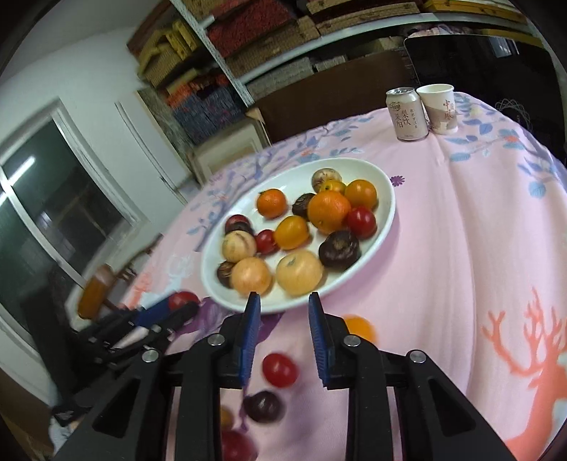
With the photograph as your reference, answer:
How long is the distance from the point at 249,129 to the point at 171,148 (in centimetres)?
65.0

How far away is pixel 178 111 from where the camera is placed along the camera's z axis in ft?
4.41

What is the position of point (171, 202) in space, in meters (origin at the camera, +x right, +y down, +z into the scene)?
(-0.777, -0.204, 1.388)

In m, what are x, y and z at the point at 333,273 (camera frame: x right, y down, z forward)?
(0.046, 0.039, 0.197)

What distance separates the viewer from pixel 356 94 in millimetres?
899

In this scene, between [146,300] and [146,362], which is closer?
[146,362]

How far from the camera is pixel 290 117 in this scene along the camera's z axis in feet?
3.58

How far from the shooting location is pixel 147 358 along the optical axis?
61 mm

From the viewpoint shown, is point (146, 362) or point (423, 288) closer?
point (146, 362)

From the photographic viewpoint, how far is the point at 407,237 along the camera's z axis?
0.648ft

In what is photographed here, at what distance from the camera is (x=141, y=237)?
1196 millimetres

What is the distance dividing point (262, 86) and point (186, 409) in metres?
1.36

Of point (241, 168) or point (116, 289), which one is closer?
point (241, 168)

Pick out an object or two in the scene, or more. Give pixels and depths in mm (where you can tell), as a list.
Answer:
- drink can (406, 113): 288 mm
- paper cup (439, 108): 257 mm
- red tomato (280, 369): 140 mm
- white plate (377, 235)
- dark purple fruit (264, 407): 124 mm

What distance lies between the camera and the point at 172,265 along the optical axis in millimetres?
402

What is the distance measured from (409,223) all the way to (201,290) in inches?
11.52

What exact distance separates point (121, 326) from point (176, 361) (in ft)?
0.49

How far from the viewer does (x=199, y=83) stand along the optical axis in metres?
1.28
